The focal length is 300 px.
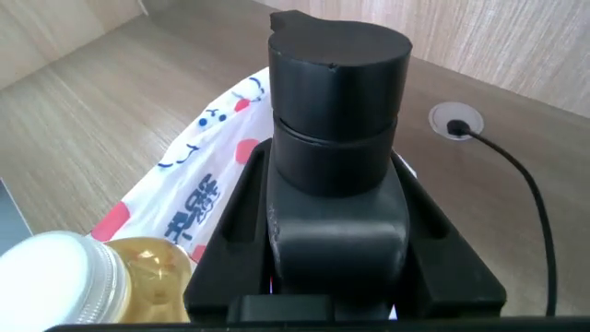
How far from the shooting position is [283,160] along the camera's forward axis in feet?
0.264

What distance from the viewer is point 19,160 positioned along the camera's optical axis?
41.1 cm

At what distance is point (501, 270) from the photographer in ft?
0.855

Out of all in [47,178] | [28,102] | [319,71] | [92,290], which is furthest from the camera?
[28,102]

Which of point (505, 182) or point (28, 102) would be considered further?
point (28, 102)

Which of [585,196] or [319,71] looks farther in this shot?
[585,196]

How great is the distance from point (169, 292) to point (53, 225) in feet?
0.992

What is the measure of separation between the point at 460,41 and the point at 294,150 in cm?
36.4

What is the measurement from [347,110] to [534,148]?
14.05 inches

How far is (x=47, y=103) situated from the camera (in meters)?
0.484

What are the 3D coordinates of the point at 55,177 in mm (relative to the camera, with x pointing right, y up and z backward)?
(-310, -16, -387)

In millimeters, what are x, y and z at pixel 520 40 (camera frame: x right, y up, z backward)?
(235, 130, -308)

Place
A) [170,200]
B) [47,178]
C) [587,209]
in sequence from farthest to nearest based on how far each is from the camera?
[47,178], [587,209], [170,200]

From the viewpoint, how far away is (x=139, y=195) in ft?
0.669

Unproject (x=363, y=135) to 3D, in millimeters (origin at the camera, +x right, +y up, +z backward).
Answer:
(16, 7, -69)

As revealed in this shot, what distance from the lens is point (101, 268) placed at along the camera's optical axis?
10.5cm

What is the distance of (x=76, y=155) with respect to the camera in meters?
0.409

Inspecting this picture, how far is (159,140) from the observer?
41.7 cm

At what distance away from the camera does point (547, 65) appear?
11.98 inches

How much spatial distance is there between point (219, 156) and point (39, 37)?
478mm

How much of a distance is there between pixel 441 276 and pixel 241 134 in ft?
0.676

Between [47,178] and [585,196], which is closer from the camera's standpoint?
[585,196]
